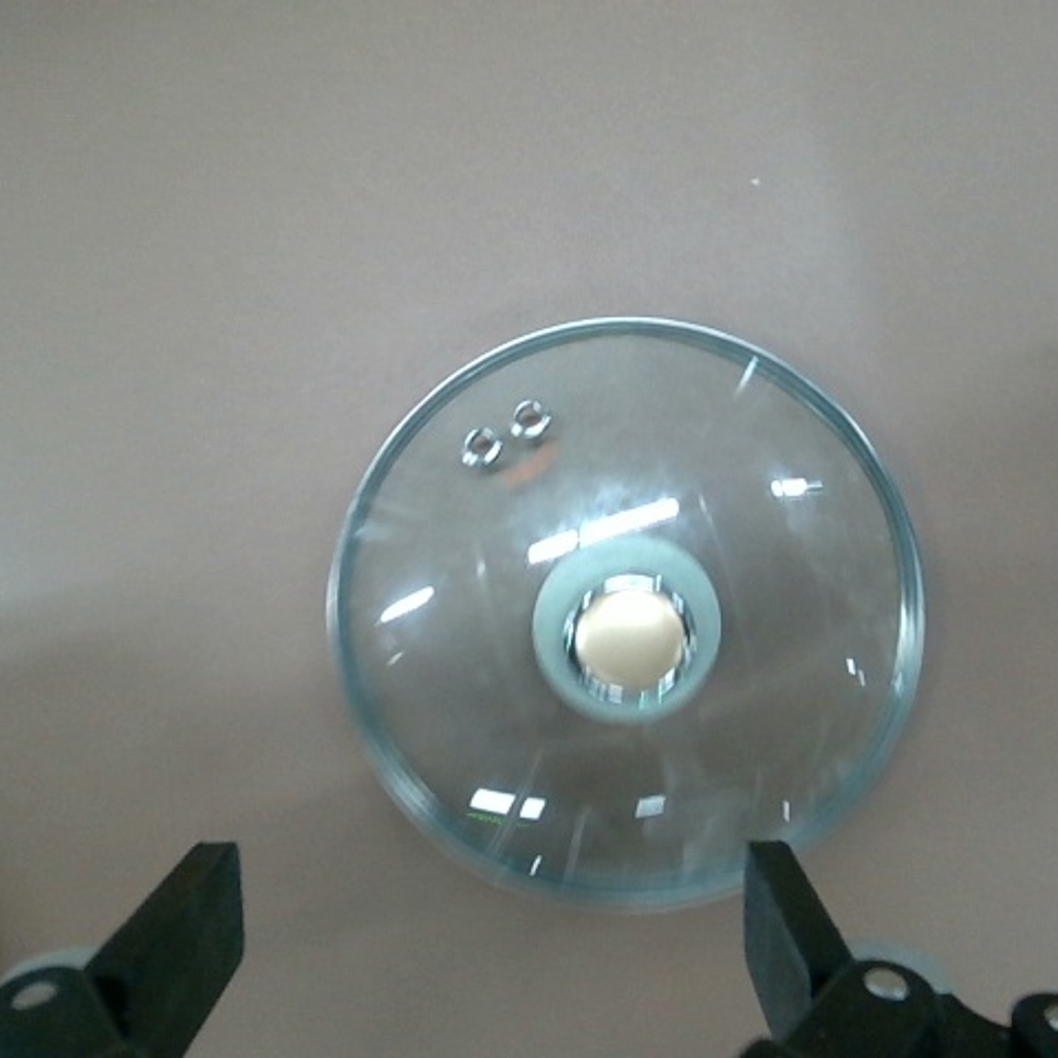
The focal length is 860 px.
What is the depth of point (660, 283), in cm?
34.7
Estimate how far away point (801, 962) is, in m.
0.115
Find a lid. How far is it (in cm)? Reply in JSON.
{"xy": [622, 638], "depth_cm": 31.3}
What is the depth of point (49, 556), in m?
0.359
